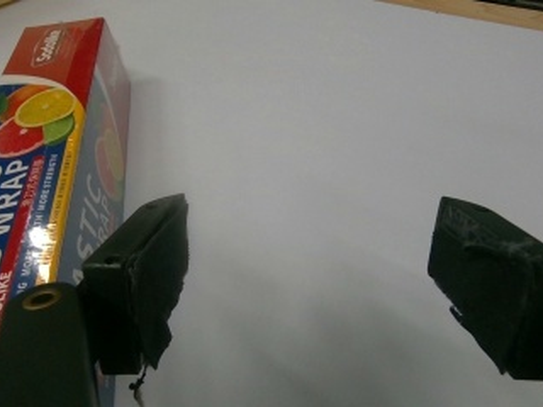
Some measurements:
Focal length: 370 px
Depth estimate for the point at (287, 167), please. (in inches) 8.9 inches.
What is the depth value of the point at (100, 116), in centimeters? 20.0 centimeters.
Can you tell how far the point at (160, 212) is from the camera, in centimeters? 8.9 centimeters.
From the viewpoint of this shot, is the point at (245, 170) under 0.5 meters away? Yes.
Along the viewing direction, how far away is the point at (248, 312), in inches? 6.6 inches.
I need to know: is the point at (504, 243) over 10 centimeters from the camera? No.
